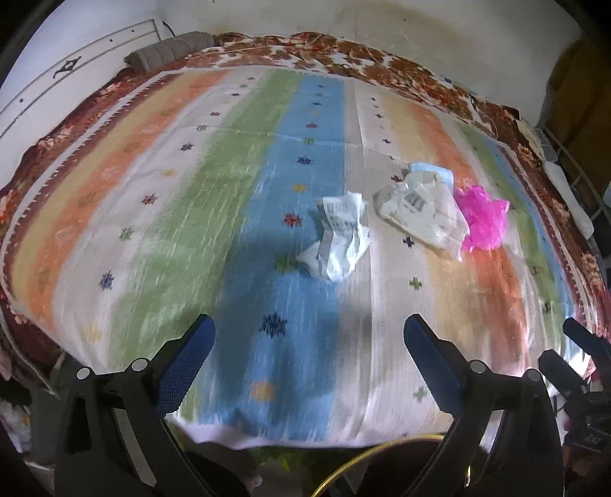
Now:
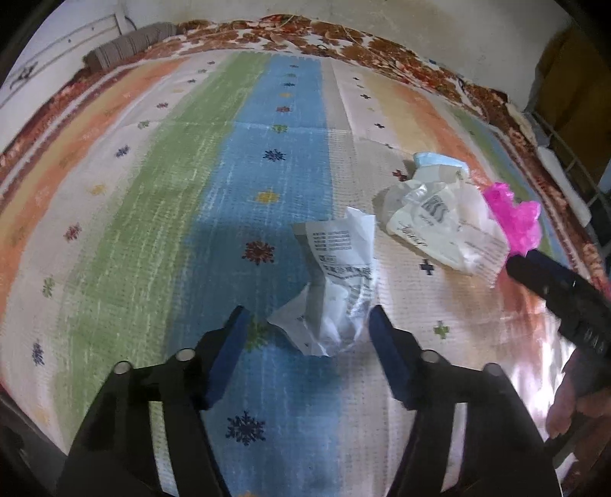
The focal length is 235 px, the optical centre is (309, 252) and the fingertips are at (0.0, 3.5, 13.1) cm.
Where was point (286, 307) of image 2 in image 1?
[308, 250]
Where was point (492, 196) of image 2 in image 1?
[471, 196]
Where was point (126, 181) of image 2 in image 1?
[193, 169]
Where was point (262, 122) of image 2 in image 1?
[296, 135]
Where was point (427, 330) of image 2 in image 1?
[404, 281]
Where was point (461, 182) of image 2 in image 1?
[436, 183]
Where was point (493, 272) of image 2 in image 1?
[457, 245]
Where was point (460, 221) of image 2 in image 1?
[435, 211]
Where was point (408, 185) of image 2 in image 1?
[398, 184]
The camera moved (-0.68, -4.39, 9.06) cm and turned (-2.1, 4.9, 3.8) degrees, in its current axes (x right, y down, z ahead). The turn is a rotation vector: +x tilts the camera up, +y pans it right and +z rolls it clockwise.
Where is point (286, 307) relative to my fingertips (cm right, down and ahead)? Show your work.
In image 1: (308, 250)
Lens distortion: small
Corrected for the turn = (308, 250) rotated by (2.1, -4.9, -3.8) degrees = (287, 242)
Shift in y = 242 - 307 = -65 px
Pixels from centre = 242 - 252 = -10 px
Depth = (focal length * move down - pixels from centre * move ahead) / shift = (235 * (-4.39) - (-10) * 9.06) / (-65) = (-1031.65 - (-90.6)) / (-65) = -941.05 / (-65) = 14.5 cm
Right of the camera = (x - centre x) * depth / focal length = (286 - 309) * 14.5 / 235 = -1.4 cm
Down from the camera = (y - centre y) * depth / focal length = (307 - 252) * 14.5 / 235 = 3.4 cm
Offset = (right, down, depth) - fingertips = (-1.4, 3.4, 14.5) - (0.0, 3.5, 13.1) = (-1.4, -0.1, 1.4) cm
Between the fingers? maybe
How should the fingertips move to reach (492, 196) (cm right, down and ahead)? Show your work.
In image 1: (471, 196)
Lens distortion: too large to triangulate
Depth ≈ 20.4 cm
Right of the camera ≈ 21.1 cm
Down from the camera ≈ -6.5 cm
Offset = (right, down, depth) - fingertips = (21.1, -6.5, 20.4) - (0.0, 3.5, 13.1) = (21.1, -10.0, 7.3) cm
Between the fingers? no
